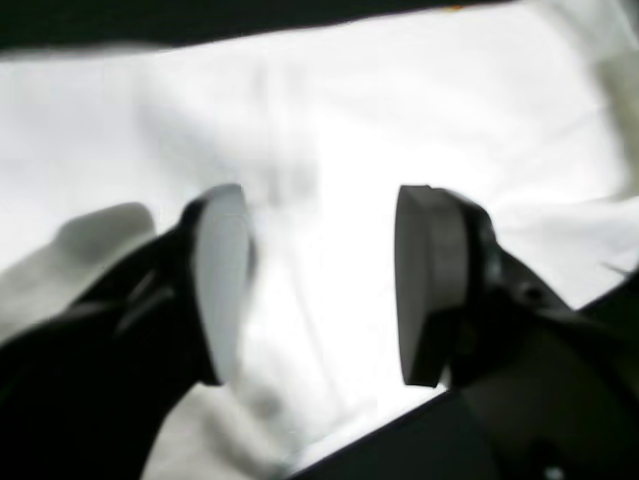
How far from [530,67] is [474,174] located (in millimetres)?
97

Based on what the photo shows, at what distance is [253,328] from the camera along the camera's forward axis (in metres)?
0.193

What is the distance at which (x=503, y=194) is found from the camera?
0.267 meters

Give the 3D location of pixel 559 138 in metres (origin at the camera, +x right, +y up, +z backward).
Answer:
(0.156, 0.066, -0.298)

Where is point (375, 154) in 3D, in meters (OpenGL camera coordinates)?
(0.028, 0.043, -0.236)

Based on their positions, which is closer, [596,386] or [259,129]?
[596,386]

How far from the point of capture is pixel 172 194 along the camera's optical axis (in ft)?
0.627

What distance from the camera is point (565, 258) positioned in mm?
283

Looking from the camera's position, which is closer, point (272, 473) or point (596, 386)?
point (596, 386)

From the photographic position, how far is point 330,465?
0.198 metres

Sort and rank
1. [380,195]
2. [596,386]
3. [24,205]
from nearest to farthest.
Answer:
[596,386] → [24,205] → [380,195]

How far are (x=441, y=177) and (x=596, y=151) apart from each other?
142 mm

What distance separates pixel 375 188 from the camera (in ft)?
0.761

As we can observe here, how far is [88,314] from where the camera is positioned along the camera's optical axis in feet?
0.238

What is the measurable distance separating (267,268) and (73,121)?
0.308 feet

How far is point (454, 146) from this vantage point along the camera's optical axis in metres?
0.259

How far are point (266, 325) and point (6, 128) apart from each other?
12.2cm

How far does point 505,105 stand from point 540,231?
0.260ft

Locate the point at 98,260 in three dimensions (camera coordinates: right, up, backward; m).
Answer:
(-0.082, -0.008, -0.176)

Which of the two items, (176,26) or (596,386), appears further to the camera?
(176,26)

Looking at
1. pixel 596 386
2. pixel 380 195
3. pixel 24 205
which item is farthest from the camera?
pixel 380 195

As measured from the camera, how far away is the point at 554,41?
0.316 metres

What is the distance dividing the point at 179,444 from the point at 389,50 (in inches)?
8.51
